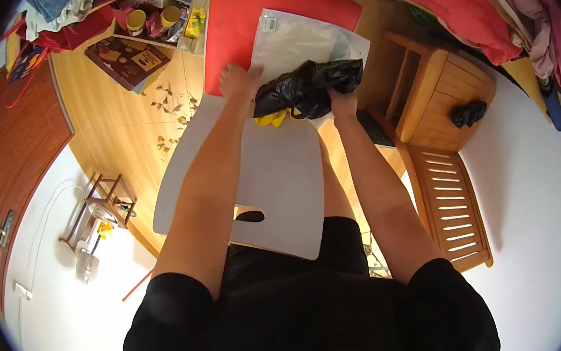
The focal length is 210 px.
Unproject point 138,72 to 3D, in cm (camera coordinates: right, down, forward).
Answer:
(-59.4, -42.7, 63.6)

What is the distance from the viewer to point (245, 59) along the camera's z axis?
47.3 cm

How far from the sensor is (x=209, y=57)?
1.565 feet

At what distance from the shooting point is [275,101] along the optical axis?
0.51 m

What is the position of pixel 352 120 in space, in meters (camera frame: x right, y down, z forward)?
(0.158, -0.121, 0.427)

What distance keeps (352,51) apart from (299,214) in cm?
42.4

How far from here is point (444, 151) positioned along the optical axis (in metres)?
0.69

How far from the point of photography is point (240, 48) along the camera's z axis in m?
0.45

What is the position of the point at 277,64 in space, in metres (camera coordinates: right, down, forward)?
(-0.011, -0.291, 0.492)

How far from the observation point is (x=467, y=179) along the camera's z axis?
630 millimetres

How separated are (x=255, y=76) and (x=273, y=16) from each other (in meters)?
0.16

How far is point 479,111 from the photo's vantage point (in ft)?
1.68

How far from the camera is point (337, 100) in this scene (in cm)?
46.9

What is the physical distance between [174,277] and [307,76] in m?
0.50

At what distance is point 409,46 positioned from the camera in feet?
1.91
